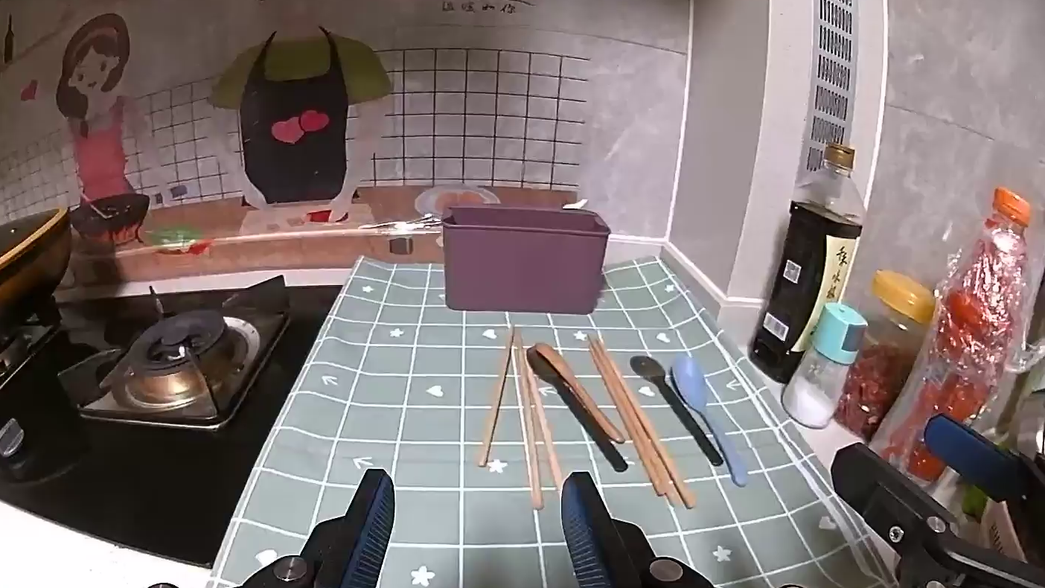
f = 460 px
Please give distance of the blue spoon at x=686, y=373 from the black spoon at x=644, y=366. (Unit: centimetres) 4.9
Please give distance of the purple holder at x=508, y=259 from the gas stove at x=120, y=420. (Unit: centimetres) 44.5
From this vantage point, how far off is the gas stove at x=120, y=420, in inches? 13.4
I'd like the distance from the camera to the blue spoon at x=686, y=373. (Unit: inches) 16.1
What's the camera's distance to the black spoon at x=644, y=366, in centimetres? 44.7
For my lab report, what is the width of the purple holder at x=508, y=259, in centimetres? 18.0
